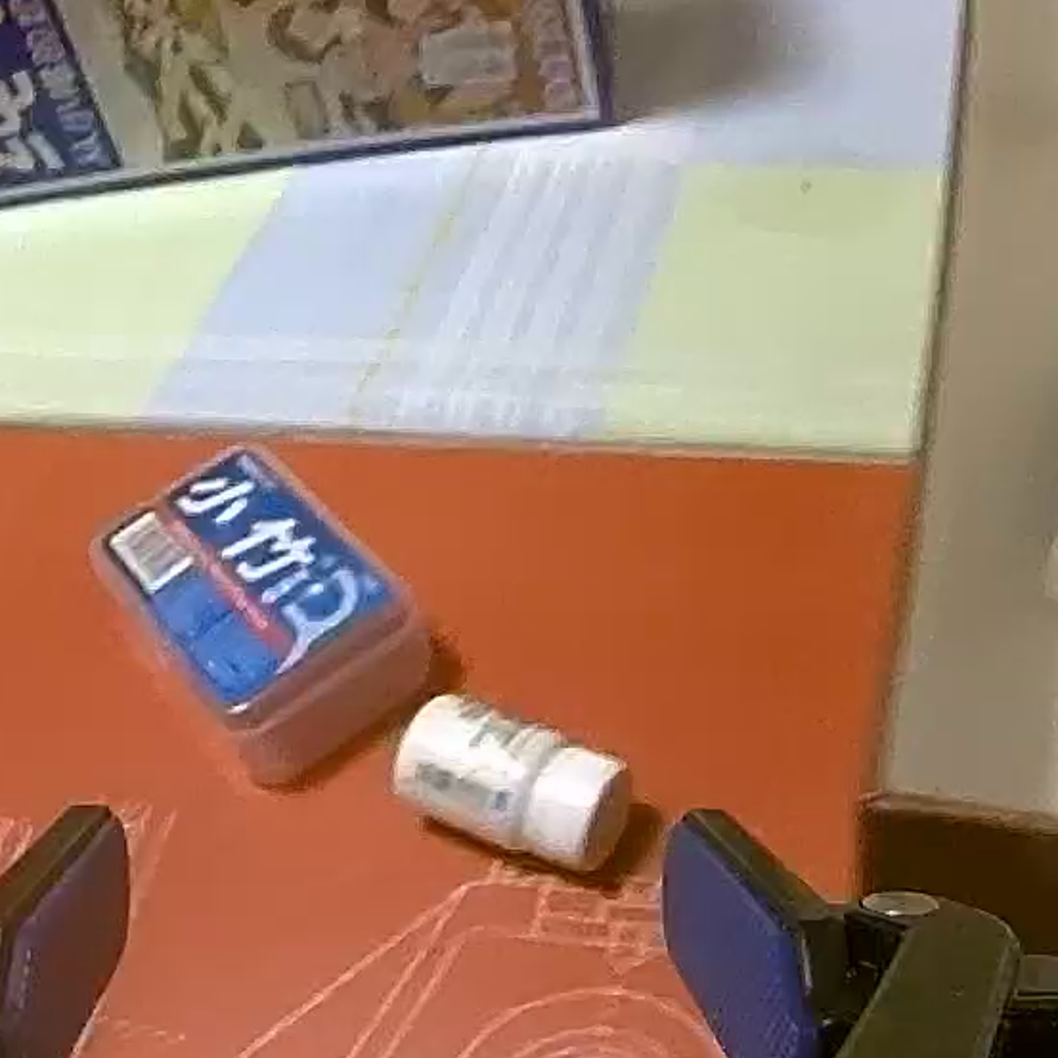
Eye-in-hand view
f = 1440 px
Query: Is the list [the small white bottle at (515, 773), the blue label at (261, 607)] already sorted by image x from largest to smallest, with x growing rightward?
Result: Yes.
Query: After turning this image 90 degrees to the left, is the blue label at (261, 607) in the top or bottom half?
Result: Bottom.
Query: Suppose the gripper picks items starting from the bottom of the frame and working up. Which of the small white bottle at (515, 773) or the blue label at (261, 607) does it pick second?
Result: The blue label.
